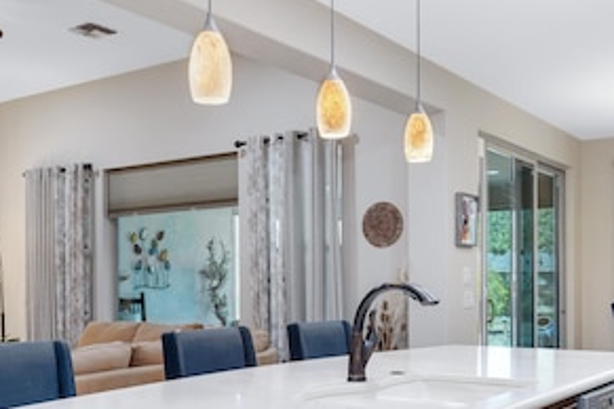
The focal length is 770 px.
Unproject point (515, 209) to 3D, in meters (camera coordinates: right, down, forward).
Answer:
(1.83, 0.06, 6.75)

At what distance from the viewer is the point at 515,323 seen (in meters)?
6.65

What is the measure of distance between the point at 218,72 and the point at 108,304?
550cm

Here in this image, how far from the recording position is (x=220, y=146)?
6695 mm

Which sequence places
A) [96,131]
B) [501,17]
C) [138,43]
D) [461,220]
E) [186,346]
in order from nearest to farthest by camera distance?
1. [186,346]
2. [501,17]
3. [461,220]
4. [138,43]
5. [96,131]

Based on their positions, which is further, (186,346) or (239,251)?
(239,251)

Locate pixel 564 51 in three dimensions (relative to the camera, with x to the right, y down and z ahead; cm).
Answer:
(164, -96, 502)

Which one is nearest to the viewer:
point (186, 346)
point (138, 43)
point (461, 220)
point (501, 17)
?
point (186, 346)

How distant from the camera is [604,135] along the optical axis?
7.73 metres

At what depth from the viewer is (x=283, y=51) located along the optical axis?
13.4 feet

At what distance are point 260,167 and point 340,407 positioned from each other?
14.5 ft

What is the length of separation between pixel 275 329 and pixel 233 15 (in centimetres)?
292

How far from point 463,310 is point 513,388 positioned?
3.08 metres

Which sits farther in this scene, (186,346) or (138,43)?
(138,43)

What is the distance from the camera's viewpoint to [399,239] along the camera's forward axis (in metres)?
5.62

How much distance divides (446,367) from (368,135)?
3307mm

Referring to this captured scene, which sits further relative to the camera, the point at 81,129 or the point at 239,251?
the point at 81,129

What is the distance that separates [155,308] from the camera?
7100mm

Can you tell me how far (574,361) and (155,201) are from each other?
4918mm

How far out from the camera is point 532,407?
6.28 ft

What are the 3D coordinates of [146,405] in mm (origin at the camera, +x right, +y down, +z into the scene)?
(-402, 506, 1883)

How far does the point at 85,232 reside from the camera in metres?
7.47

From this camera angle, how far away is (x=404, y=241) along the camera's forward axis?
5.60 m
